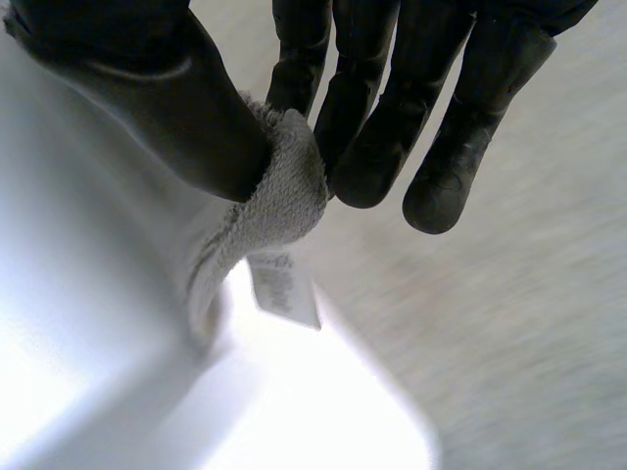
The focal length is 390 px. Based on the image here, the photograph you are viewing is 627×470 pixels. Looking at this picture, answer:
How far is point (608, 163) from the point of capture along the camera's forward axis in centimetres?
48.0

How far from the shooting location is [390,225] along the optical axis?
0.596 meters

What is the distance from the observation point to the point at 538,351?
55.1 centimetres

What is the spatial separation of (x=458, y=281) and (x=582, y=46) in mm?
339

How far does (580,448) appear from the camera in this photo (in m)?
0.555

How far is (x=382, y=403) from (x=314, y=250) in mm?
266

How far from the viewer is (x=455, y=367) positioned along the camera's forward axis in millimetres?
600

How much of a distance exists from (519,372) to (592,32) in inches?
18.18

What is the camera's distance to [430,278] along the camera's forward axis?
0.589 meters

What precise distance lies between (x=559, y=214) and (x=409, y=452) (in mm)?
406

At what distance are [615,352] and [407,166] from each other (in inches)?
14.83

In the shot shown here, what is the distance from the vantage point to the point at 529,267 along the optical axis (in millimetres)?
535

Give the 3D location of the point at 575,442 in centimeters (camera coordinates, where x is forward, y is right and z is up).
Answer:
(55.6, 38.6, -30.6)

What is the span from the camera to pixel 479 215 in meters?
0.547

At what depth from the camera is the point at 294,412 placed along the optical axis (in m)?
0.494

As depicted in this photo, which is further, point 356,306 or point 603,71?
point 356,306

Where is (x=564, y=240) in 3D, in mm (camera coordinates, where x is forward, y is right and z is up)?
(513, 342, -12)

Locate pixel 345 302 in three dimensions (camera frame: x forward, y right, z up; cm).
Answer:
(64.8, 5.9, -11.8)

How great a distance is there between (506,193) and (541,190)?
0.043 meters
